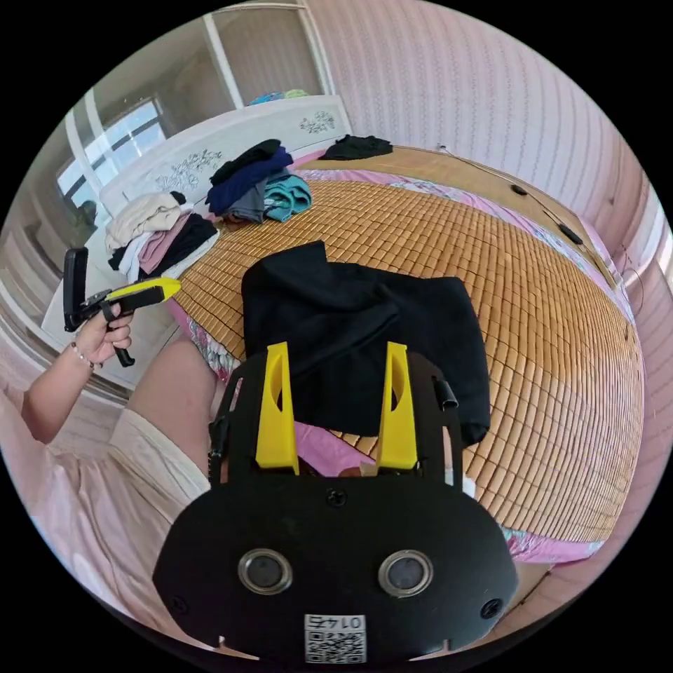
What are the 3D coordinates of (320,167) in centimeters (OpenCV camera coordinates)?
(-10.7, -107.4, 91.9)

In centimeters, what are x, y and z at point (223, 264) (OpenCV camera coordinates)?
(-35.5, -24.5, 52.9)

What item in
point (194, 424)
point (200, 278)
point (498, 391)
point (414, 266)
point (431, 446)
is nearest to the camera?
point (431, 446)

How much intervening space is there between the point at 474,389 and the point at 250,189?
0.817m

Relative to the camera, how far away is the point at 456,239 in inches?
17.52

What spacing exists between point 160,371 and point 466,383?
0.599 metres

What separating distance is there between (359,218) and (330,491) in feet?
2.137

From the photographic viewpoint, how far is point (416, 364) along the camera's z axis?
0.304ft

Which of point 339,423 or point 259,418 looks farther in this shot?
point 339,423

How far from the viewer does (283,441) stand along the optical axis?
0.064 meters

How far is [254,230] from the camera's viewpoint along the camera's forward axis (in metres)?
0.600

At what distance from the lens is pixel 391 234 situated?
477mm

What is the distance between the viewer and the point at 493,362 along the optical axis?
11.10 inches

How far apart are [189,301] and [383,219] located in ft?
2.076

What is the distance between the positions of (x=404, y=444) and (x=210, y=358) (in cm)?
47.1

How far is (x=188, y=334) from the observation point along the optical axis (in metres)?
0.464

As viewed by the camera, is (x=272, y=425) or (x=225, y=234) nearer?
(x=272, y=425)

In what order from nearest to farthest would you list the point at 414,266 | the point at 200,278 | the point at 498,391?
the point at 498,391 → the point at 414,266 → the point at 200,278

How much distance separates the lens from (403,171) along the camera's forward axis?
743 millimetres

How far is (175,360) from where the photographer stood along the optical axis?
0.374 metres

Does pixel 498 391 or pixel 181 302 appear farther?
pixel 181 302

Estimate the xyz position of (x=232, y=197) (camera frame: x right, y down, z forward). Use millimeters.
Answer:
(-360, -499, 509)

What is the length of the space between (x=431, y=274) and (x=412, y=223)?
0.223 meters
